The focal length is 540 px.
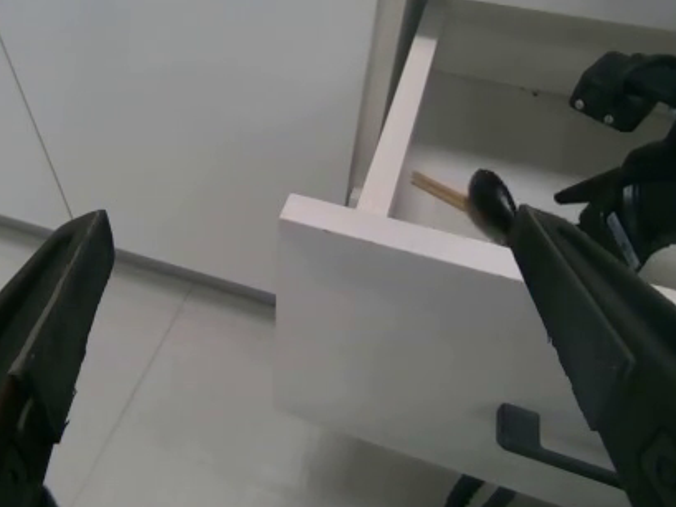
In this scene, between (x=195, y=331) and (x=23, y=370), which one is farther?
(x=195, y=331)

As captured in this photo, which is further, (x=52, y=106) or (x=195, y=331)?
(x=195, y=331)

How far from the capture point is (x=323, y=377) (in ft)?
1.105

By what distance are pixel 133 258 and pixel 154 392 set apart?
21.8 cm

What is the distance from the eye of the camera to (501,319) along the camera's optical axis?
0.254 m

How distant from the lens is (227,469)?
0.647 meters

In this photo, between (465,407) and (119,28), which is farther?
(119,28)

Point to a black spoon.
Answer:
(491,202)

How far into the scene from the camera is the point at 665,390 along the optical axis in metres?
0.084

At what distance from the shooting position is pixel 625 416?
0.093m

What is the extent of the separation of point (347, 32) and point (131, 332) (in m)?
0.526

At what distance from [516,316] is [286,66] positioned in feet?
0.993

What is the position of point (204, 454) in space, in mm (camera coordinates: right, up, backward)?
(-167, -249, -653)

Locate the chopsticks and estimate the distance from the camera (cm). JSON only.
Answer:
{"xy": [437, 192], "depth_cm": 50.4}

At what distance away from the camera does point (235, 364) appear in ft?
2.388

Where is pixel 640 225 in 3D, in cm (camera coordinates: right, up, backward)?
(18.1, 1.7, -35.1)

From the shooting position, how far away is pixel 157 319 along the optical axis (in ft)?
2.483

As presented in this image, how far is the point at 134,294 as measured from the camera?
77.7 centimetres

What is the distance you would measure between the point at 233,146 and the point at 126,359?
36.5 centimetres
